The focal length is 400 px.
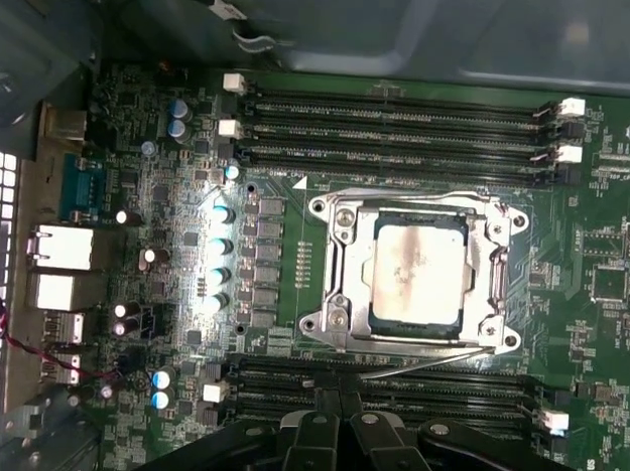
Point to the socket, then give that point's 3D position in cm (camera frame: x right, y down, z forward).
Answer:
[341, 283], at (1.2, 2.2, 18.5)

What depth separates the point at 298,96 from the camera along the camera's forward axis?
0.190 metres

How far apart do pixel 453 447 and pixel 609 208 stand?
155 millimetres

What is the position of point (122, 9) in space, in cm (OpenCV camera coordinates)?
(-6.8, -7.9, 13.9)

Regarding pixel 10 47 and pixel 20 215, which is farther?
pixel 20 215

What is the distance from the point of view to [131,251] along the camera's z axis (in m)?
0.192

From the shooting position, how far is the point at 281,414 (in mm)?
185

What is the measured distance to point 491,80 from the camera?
18.7 centimetres

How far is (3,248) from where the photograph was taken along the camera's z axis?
0.151 metres

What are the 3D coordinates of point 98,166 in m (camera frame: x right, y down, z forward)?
(-0.105, -0.033, 0.192)

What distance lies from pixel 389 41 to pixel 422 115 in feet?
0.129

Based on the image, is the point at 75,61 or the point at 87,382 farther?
the point at 87,382

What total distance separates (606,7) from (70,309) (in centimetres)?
22.7

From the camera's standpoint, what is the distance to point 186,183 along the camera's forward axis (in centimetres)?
19.2

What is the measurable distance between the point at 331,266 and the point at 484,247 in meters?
0.071

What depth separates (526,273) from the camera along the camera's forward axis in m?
0.190

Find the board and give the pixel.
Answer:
[587,338]

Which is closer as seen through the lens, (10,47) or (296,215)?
(10,47)

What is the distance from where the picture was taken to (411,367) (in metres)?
0.187
